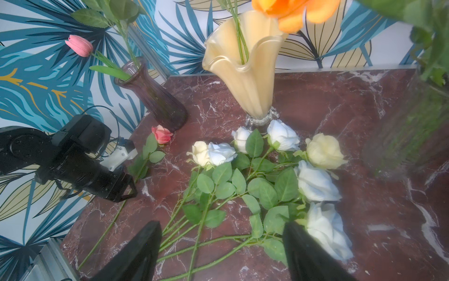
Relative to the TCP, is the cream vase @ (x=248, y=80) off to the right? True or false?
true
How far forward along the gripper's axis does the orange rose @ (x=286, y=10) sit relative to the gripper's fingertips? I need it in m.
around 0.046 meters
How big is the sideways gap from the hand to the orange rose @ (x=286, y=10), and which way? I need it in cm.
3.6 centimeters right
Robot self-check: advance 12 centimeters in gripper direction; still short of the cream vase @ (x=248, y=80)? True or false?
true
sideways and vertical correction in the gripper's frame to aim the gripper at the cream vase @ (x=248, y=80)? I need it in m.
0.046 meters right, then 0.050 meters up
